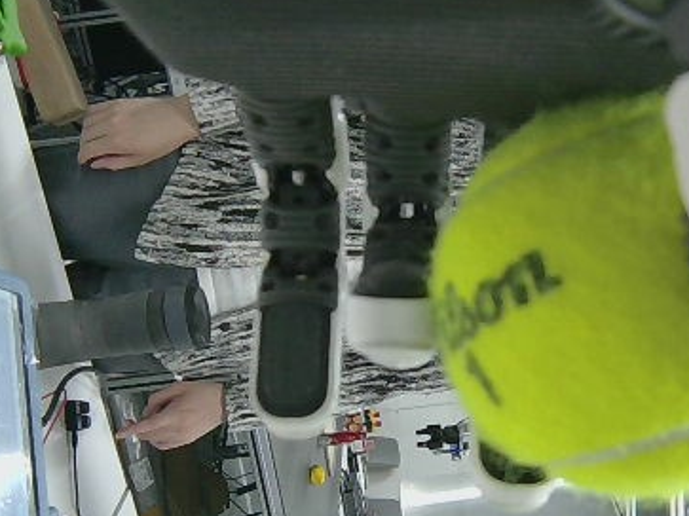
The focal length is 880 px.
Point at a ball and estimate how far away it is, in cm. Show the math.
Location: (576, 351)
Edge pixels: (528, 125), (612, 494)
Size in the image = sqrt((612 - 528)^2 + (494 - 125)^2) = 378 px
Real size: about 4.9 cm
Depth = focal length * real size / size in the image = 880 * 4.9 / 378 = 11.4 cm
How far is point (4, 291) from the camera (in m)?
0.784
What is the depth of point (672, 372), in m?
0.105
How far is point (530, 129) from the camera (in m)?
0.106
